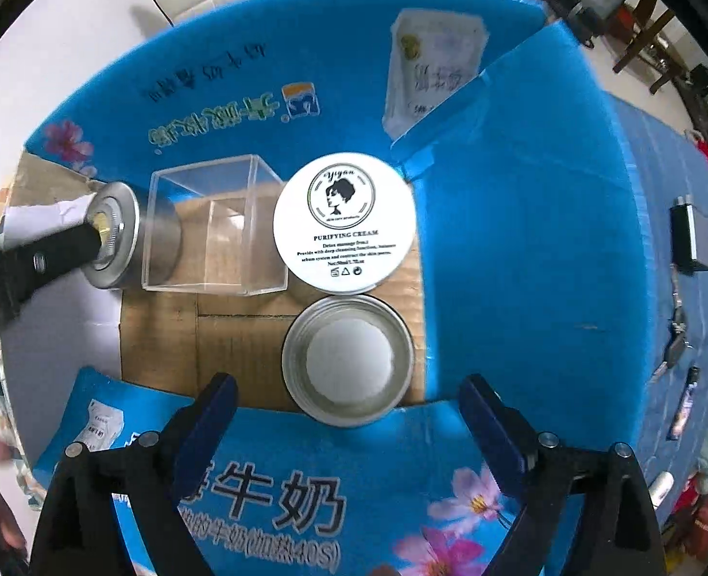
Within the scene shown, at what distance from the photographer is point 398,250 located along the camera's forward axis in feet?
0.39

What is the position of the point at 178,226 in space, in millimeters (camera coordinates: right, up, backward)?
(-117, 41, -171)

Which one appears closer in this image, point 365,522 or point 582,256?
point 582,256

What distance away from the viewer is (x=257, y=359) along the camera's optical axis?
169 mm

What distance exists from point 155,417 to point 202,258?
0.381ft

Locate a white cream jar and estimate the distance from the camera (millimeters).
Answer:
(345,222), 122 millimeters

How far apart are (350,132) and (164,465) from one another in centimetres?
15.2

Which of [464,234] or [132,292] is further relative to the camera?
[132,292]

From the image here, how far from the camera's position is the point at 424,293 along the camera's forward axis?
157mm

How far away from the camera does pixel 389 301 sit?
6.21 inches

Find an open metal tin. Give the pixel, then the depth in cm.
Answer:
(347, 358), 13.6 cm

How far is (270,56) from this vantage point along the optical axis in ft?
0.29

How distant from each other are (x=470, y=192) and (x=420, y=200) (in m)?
0.04

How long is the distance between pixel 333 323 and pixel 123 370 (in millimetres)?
181

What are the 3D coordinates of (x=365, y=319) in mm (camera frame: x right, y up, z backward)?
(5, -14, -134)

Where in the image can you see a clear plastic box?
[214, 227]

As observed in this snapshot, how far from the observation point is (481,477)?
11.2cm

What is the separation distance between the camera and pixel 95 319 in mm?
167

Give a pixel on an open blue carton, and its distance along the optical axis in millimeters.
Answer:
[519,237], 103 millimeters

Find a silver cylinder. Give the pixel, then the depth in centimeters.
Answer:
(118, 237), 12.2 centimeters

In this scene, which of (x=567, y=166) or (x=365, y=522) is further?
(x=365, y=522)

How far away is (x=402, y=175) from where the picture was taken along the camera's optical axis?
158mm
